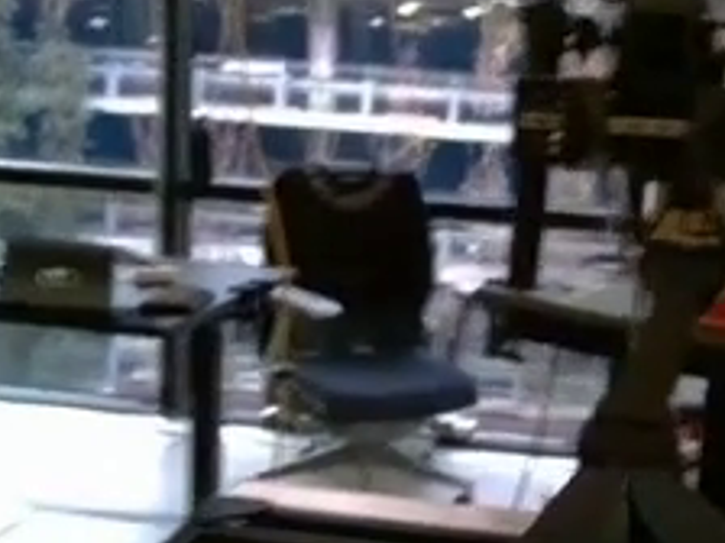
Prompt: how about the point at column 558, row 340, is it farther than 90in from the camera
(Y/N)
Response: N

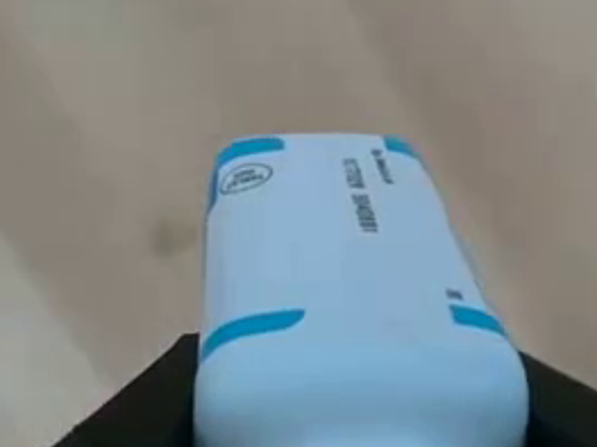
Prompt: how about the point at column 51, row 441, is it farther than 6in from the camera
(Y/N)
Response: Y

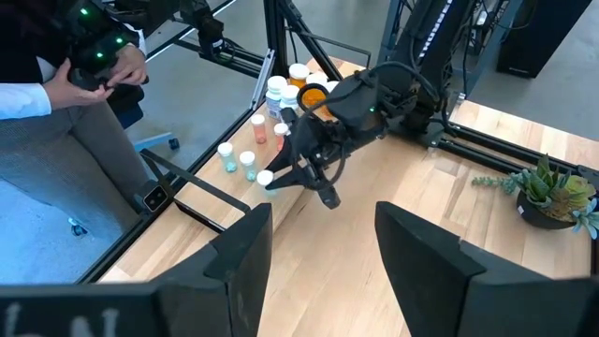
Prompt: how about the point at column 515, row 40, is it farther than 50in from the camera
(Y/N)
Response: Y

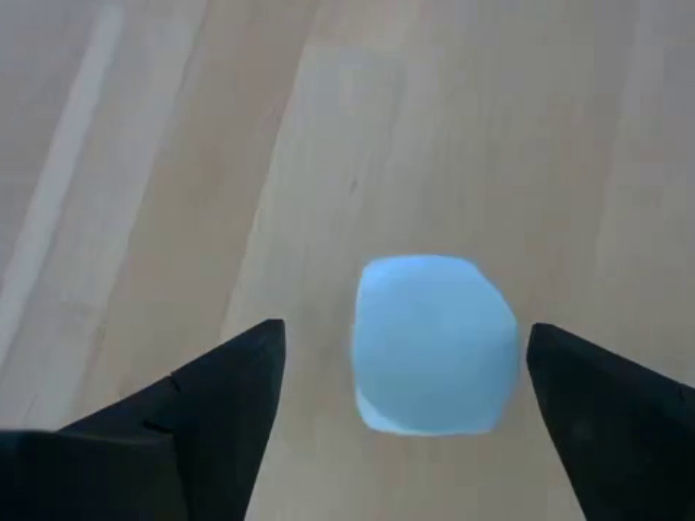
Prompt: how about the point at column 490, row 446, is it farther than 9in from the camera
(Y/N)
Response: N

